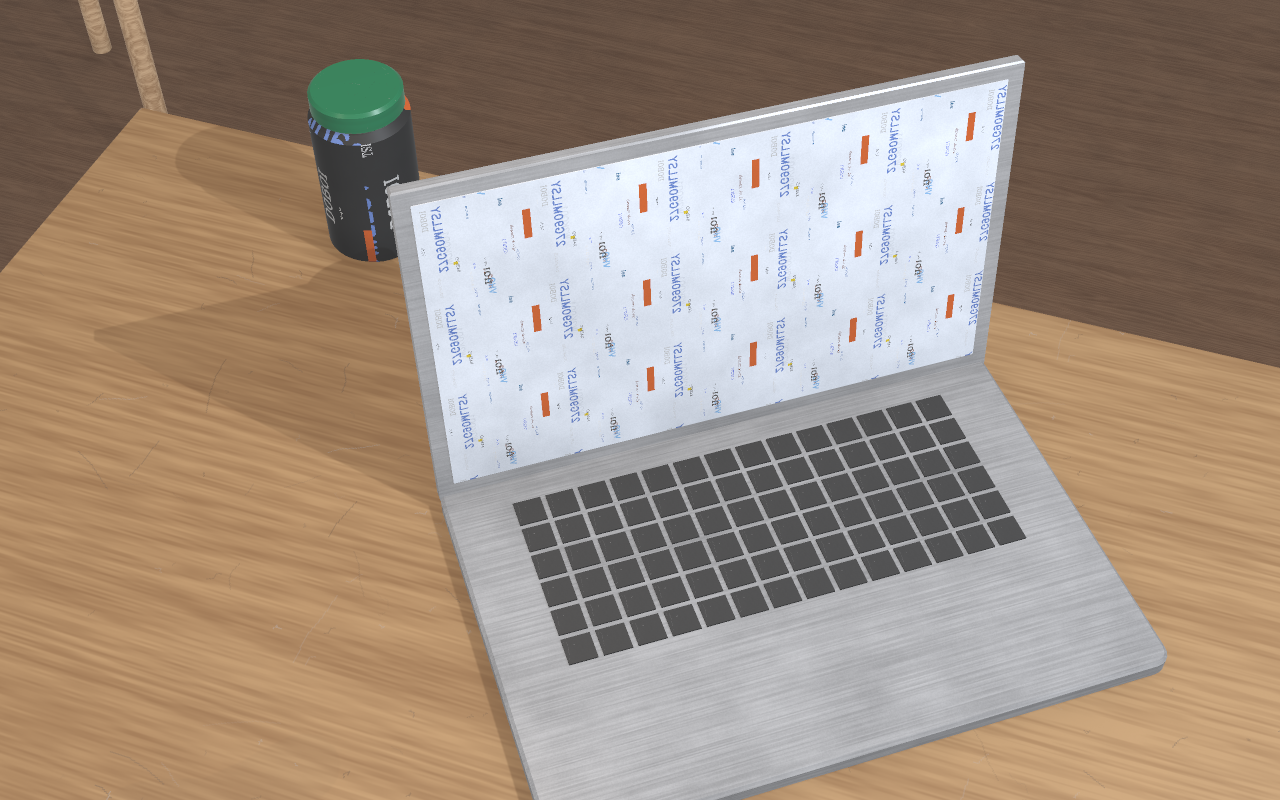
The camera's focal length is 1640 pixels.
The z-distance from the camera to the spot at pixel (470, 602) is 891 millimetres.
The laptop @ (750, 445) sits 948 millimetres from the camera.
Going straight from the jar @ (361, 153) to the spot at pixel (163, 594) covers 288 millimetres.
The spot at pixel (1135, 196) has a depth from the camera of 2269 millimetres.
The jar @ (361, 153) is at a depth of 992 millimetres.
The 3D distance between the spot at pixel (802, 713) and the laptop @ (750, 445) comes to 177 millimetres.
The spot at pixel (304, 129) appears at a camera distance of 2362 millimetres.
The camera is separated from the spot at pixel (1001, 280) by 2159 millimetres.
